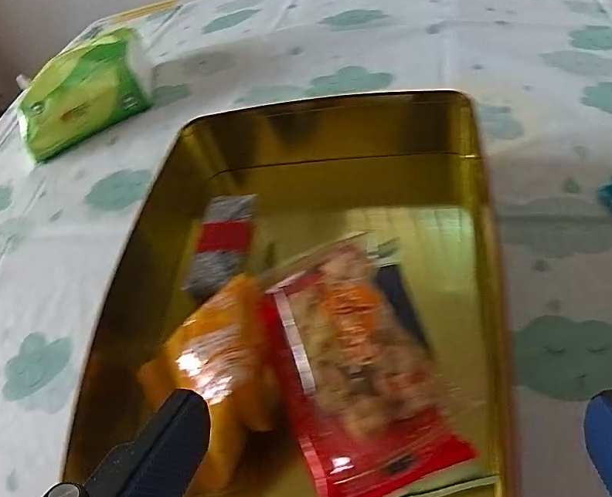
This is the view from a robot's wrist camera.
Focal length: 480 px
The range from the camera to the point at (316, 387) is 16.3 cm.
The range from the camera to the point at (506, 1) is 40.1 cm.
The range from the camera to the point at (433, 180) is 27.4 cm.
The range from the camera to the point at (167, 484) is 8.9 cm.
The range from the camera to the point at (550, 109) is 28.9 cm.
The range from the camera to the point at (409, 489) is 15.3 cm.
